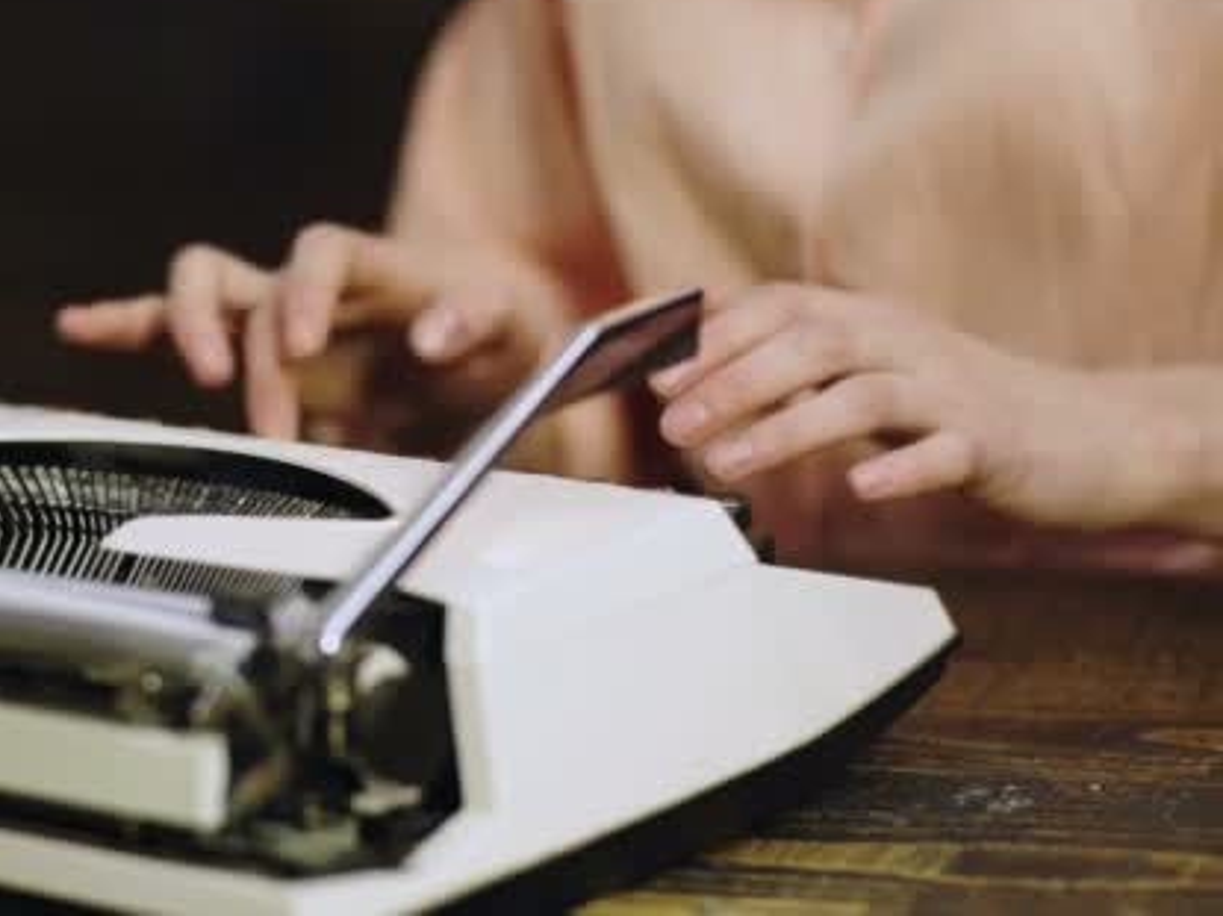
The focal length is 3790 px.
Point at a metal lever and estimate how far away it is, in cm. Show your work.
Position in the image: (484, 449)
Endpoints: (307, 634), (696, 290)
Size in pixels = √((696 − 307)² + (634 − 290)²) = 519 px
Real size ≈ 9.5 cm
Distance = focal length × real size / size in pixels = 3790 × 9.5 / 519 = 69.4 cm
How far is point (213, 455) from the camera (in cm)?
75.1
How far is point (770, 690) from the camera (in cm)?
69.9
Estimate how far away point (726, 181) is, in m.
1.000
